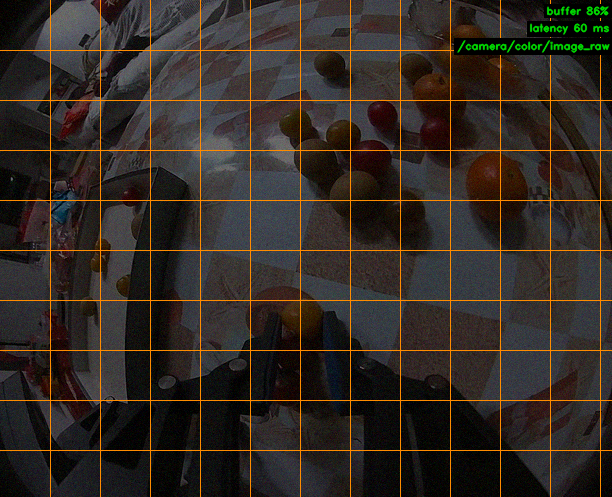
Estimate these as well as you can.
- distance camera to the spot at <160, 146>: 22 centimetres
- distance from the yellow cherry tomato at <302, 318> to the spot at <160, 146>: 26 centimetres
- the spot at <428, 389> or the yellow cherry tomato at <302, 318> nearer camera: the spot at <428, 389>
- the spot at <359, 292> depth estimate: 13 centimetres
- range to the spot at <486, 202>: 9 centimetres
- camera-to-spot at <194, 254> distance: 17 centimetres
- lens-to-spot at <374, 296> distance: 12 centimetres
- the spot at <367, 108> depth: 14 centimetres
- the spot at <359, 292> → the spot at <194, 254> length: 12 centimetres
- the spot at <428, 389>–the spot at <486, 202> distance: 9 centimetres
